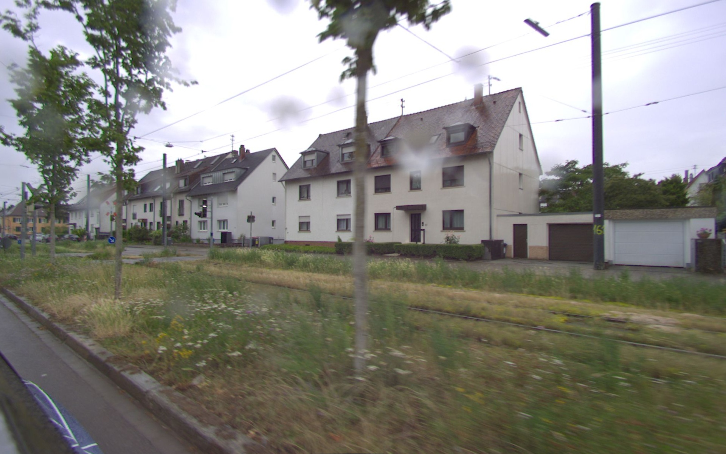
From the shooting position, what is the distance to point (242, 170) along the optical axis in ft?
141

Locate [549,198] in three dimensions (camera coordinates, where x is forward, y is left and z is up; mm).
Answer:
(30627, -15592, 2162)

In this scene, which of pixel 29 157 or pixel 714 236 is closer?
pixel 29 157

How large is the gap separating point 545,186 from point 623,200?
283 inches

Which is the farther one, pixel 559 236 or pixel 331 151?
pixel 331 151

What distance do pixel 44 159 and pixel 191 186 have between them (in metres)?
41.3

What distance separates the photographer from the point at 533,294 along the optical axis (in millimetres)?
9514

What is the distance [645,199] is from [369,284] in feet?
63.9

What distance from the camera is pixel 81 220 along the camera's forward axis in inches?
3035

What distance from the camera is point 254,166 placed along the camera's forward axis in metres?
43.3

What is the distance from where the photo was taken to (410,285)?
11000 mm

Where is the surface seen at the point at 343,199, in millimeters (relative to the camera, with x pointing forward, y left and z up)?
(30862, 1142, 2065)

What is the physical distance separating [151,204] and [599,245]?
2246 inches

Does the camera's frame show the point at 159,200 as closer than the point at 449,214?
No

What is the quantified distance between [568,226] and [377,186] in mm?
13107

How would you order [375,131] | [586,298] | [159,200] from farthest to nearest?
[159,200], [586,298], [375,131]

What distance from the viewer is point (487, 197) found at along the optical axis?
75.6 feet

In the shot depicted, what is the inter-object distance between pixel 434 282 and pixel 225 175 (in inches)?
1506

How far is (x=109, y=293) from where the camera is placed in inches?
296

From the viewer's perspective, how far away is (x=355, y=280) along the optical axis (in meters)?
12.1

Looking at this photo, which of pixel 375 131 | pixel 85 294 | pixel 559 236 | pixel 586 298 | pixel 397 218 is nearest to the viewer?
pixel 375 131

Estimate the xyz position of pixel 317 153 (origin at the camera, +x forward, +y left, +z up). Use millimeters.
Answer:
(33876, 3613, 6276)

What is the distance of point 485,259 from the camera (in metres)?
21.2
